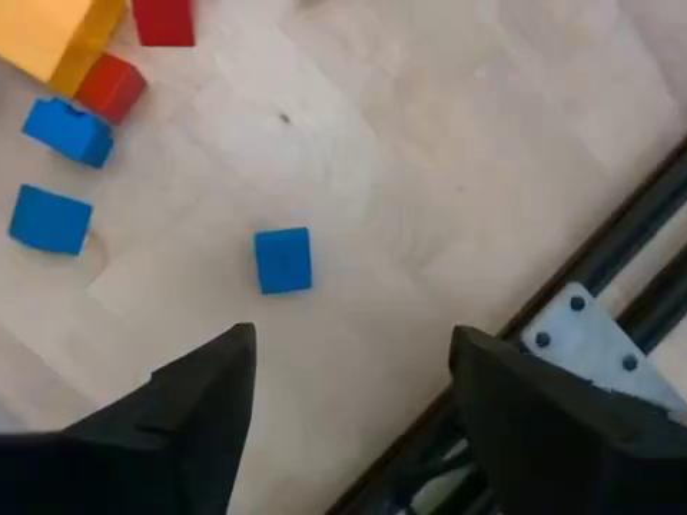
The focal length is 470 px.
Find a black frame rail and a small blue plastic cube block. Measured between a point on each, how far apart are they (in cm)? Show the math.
Black frame rail: at (657, 272), depth ≈ 31.1 cm
Small blue plastic cube block: at (282, 261), depth ≈ 28.0 cm
Difference across the image ≈ 25.2 cm
Depth difference = 31.1 - 28.0 = 3.1 cm
Distance = sqrt(difference across the image^2 + depth difference^2) = sqrt(25.2^2 + 3.1^2) = 25.4 cm
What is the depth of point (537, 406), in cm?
7.2
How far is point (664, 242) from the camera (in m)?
0.311
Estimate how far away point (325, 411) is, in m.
0.309
